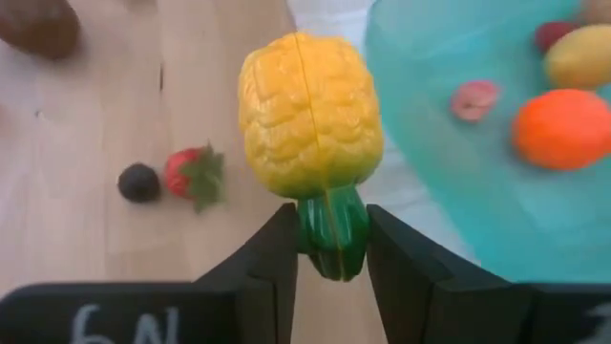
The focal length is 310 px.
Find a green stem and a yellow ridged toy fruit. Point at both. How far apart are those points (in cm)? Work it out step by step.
Green stem: pixel (334, 234), depth ≈ 9.5 cm
Yellow ridged toy fruit: pixel (310, 127), depth ≈ 9.1 cm
Difference in the image plane ≈ 3.3 cm
Depth difference = 9.5 − 9.1 = 0.4 cm
Straight-line distance = √(difference in the image plane² + depth difference²) = √(3.3² + 0.4²) = 3.3 cm
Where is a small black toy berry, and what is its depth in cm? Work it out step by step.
Location: (138, 180)
Opposite edges: (132, 164), (144, 202)
Size in the image = √((144 − 132)² + (202 − 164)²) = 40 px
Physical size ≈ 2.5 cm
Distance = focal length × physical size ÷ size in the image = 310 × 2.5 ÷ 40 = 19.4 cm
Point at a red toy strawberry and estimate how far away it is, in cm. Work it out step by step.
Location: (194, 165)
Opposite edges: (164, 177), (221, 177)
Size in the image = 221 − 164 = 57 px
Physical size ≈ 3.3 cm
Distance = focal length × physical size ÷ size in the image = 310 × 3.3 ÷ 57 = 17.9 cm
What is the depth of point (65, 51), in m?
0.231
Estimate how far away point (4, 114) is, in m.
0.216
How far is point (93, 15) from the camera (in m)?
0.251
